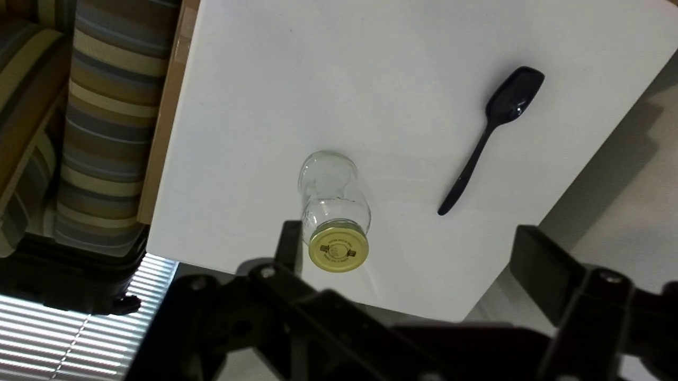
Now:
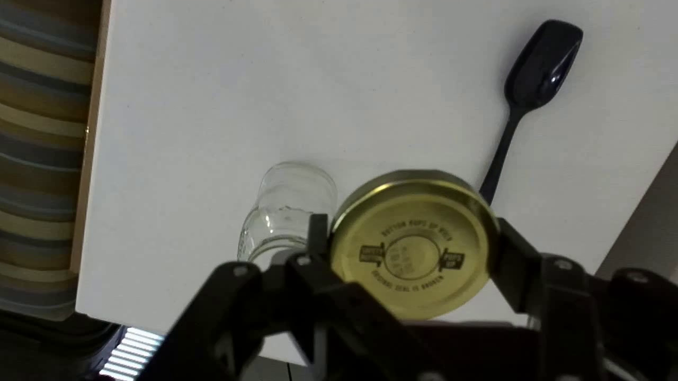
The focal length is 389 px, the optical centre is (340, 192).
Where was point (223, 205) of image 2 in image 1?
[269, 179]
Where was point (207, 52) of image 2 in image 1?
[267, 66]
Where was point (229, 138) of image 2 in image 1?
[278, 131]
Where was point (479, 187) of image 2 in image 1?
[459, 174]
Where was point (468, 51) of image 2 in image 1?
[463, 78]
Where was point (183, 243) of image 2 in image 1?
[235, 205]
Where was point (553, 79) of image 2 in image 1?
[519, 108]
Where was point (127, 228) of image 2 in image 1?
[192, 193]
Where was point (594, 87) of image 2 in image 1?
[548, 108]
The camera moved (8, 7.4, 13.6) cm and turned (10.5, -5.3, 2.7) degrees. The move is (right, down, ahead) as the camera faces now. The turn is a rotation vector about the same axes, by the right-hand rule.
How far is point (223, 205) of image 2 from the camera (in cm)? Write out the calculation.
Same point in image 1: (269, 179)
Lens distortion: small
With the camera's turn undone = (269, 179) rotated by (-10.5, 5.3, -2.7) degrees = (306, 253)
Disparity in x = 306 - 223 = 83 px
Pixels from centre = 306 - 340 = -34 px
Depth = (focal length · move right - pixels from centre · move ahead) / disparity = (389 · 8 - (-34) · 13.6) / 83 = (3112 - (-462.4)) / 83 = 3574.4 / 83 = 43.1 cm
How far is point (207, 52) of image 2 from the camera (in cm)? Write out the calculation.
Same point in image 1: (267, 66)
Lens distortion: small
With the camera's turn undone = (267, 66) rotated by (-10.5, 5.3, -2.7) degrees = (302, 145)
Disparity in x = 302 - 207 = 95 px
Pixels from centre = 302 - 340 = -38 px
Depth = (focal length · move right - pixels from centre · move ahead) / disparity = (389 · 8 - (-38) · 13.6) / 95 = (3112 - (-516.8)) / 95 = 3628.8 / 95 = 38.2 cm
